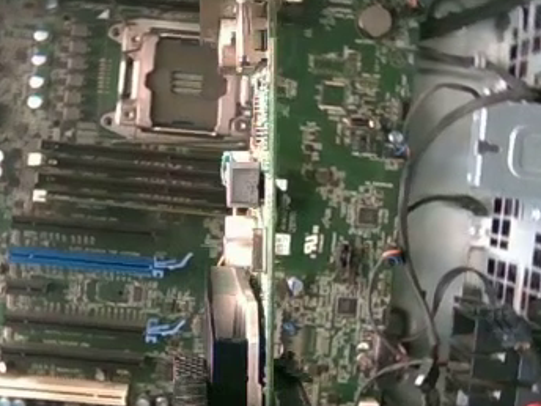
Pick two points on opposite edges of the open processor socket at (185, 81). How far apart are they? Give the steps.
Real size ≈ 7.4 cm
Endpoints: (120, 78), (240, 84)
Apparent size = √((240 − 120)² + (84 − 78)²) = 120 px
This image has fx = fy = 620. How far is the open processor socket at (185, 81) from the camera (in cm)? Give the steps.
Depth = focal length × real size ÷ apparent size = 620 × 7.4 ÷ 120 = 38.2 cm
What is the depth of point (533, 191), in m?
0.315
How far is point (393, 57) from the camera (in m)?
0.391
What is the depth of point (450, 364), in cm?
35.0
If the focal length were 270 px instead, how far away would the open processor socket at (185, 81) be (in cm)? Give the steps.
Depth = focal length × real size ÷ apparent size = 270 × 7.4 ÷ 120 = 16.6 cm
